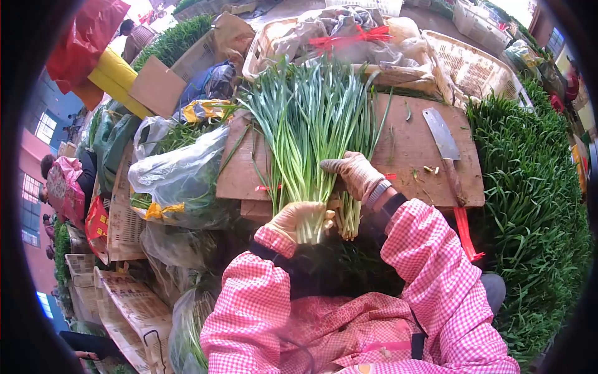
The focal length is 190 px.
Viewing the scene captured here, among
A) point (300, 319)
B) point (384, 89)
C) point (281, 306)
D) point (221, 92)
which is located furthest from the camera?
point (221, 92)

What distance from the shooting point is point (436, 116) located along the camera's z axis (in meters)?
0.45

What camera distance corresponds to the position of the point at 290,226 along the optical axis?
1.049ft

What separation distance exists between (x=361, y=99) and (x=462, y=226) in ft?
1.44

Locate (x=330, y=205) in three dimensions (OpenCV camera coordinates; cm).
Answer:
(3.6, 3.3, 35.2)

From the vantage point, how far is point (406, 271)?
238mm

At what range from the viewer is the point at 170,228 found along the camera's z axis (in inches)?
25.85

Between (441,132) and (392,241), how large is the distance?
0.39 m

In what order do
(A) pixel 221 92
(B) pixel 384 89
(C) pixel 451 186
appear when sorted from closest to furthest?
(C) pixel 451 186, (B) pixel 384 89, (A) pixel 221 92

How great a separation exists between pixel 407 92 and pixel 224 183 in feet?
1.98

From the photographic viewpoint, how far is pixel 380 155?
442 mm

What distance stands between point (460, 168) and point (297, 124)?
0.45 m

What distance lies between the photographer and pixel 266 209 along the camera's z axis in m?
0.46

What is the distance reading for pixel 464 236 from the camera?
0.37 m

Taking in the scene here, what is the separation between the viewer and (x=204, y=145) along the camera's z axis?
440mm

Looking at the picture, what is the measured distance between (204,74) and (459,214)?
1.05 metres

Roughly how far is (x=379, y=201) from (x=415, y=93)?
1.440 ft

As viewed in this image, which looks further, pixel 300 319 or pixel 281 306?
pixel 300 319

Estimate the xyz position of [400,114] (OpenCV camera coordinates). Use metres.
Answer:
(0.246, -0.202, 0.463)

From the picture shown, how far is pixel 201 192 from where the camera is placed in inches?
18.83

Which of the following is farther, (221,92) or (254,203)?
(221,92)

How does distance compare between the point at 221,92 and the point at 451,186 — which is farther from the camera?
the point at 221,92

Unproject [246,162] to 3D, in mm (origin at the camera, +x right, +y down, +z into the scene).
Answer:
(-171, -67, 486)
